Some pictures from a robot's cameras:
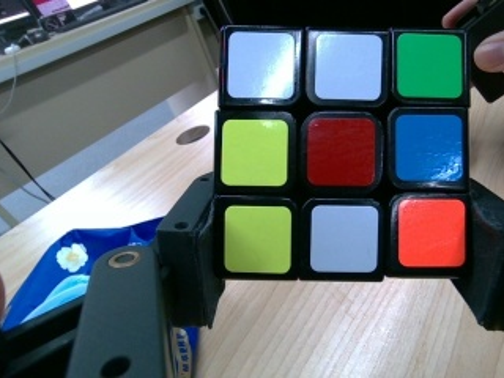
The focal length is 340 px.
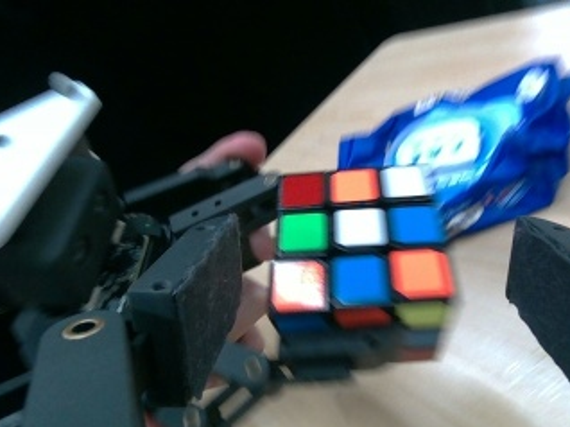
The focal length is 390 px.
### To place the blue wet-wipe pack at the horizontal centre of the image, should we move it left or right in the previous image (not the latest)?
Right.

